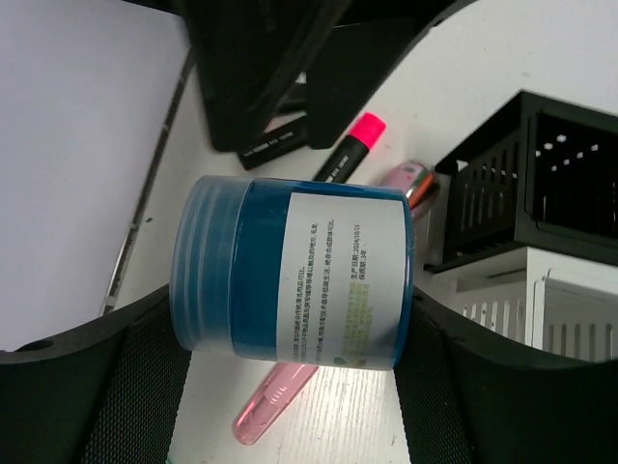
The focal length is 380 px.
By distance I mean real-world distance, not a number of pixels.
The segment joining the point at <337, 113> and the point at <406, 255> has a length of 10.8 cm.
The real-world distance between the point at <205, 152> and the point at <19, 65> is approximately 18.3 cm.
Comparing the point at <19, 65> with the point at <406, 255>, the nearer to the camera is the point at <406, 255>.
Of the point at <489, 29> and the point at <133, 267>, the one in front from the camera's view is the point at <133, 267>.
